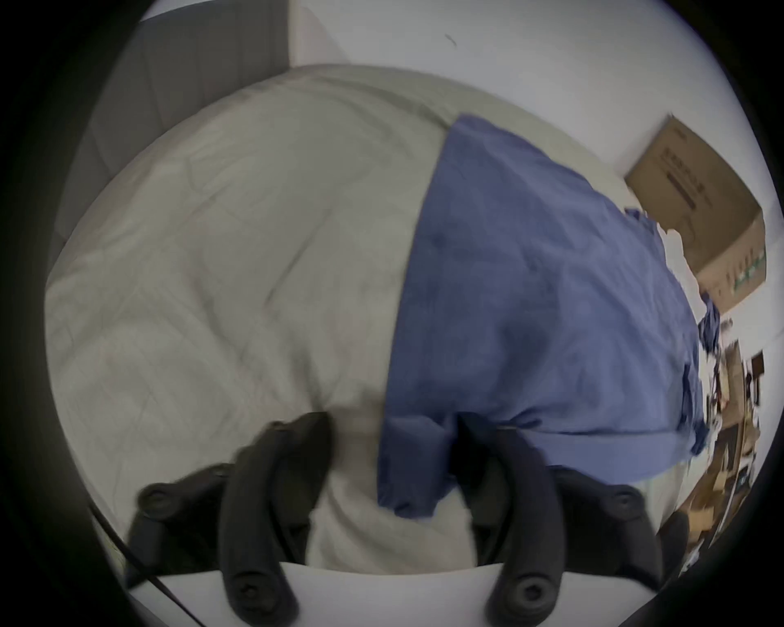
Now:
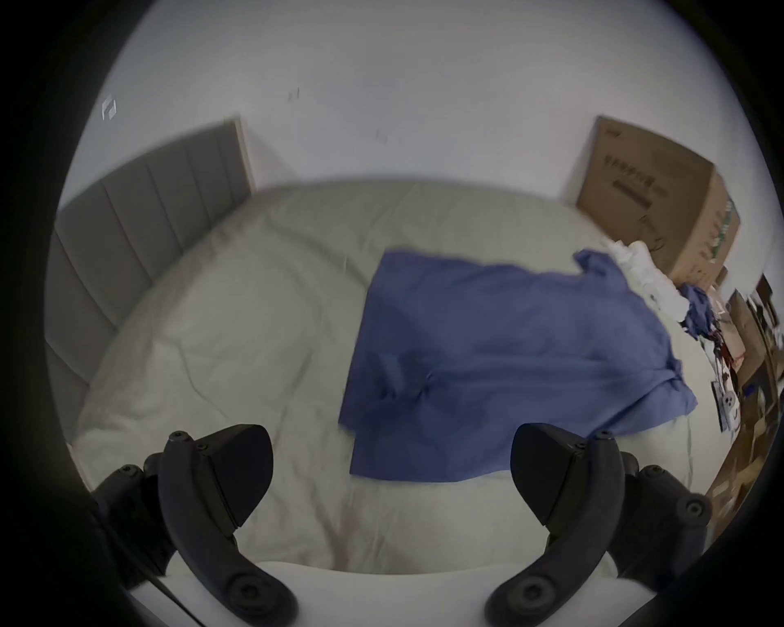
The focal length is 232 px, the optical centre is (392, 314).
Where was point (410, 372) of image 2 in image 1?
[508, 201]
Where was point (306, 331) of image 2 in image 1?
[373, 137]
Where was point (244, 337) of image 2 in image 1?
[281, 136]
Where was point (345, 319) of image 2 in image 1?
[423, 139]
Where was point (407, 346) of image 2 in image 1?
[500, 180]
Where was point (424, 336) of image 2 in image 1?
[516, 181]
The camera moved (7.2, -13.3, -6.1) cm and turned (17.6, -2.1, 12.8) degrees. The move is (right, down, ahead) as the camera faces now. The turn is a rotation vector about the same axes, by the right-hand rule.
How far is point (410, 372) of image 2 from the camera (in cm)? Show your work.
Match in image 1: (508, 201)
Lens distortion: too large to triangulate
Depth by eye: about 26.1 cm
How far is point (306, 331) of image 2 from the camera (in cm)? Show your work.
Match in image 1: (373, 137)
Lens distortion: too large to triangulate
Depth by eye: about 30.5 cm
